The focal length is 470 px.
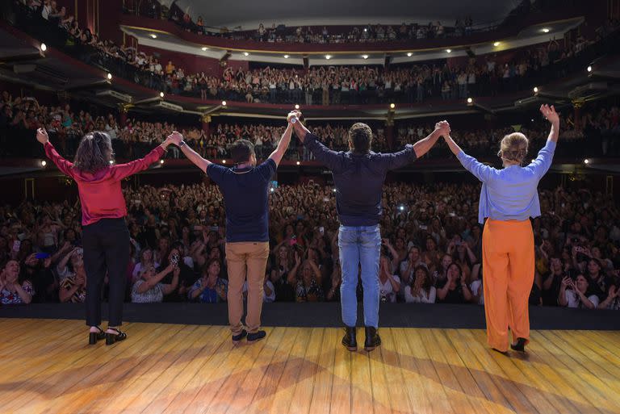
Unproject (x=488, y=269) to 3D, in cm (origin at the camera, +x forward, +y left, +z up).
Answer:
(348, -132, -46)

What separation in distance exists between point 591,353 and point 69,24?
15.9m

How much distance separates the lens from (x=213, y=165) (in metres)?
3.77

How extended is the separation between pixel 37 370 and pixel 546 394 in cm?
337

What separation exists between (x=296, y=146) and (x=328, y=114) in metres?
2.81

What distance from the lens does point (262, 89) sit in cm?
2383

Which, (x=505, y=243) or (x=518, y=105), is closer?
(x=505, y=243)

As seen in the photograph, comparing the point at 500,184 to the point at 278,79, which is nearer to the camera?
the point at 500,184

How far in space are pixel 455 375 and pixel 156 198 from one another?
11.4 meters

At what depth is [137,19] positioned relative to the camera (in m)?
20.5

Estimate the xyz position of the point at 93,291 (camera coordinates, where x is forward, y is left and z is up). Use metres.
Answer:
(3.76, 1.73, -0.68)

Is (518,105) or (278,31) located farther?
(278,31)

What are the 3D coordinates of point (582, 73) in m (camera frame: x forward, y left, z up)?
(14.65, -8.47, 4.17)

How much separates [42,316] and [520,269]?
420cm

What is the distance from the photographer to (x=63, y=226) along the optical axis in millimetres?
8258

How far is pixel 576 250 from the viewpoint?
5703 millimetres

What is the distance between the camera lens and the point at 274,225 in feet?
24.2

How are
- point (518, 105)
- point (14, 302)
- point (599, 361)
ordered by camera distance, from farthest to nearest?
point (518, 105) → point (14, 302) → point (599, 361)

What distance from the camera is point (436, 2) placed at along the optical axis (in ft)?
82.3

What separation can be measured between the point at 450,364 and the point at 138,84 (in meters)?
18.2

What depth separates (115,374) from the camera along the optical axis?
3.21 metres

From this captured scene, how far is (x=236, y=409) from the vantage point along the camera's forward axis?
275 centimetres

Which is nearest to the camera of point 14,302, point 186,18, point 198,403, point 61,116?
point 198,403
